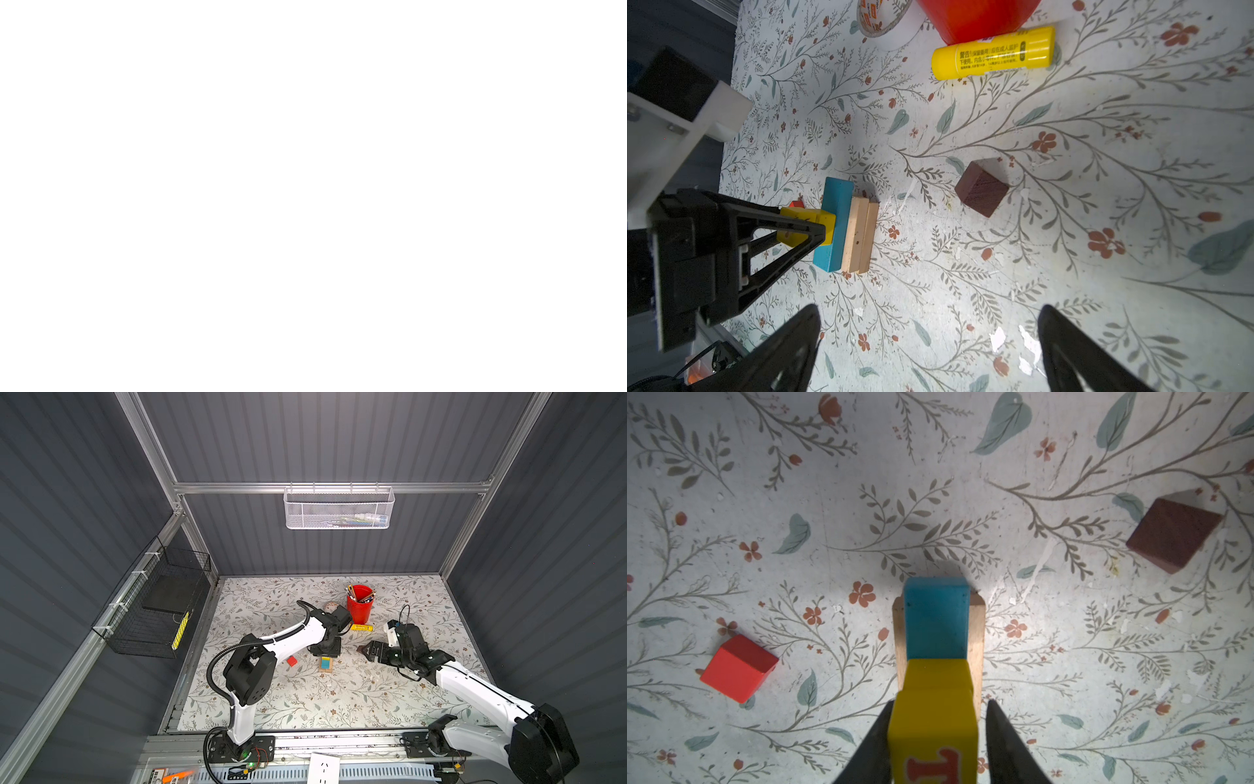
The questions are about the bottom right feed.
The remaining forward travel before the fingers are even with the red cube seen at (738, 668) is 0.043m.
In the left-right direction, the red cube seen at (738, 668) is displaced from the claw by 0.126m to the left.
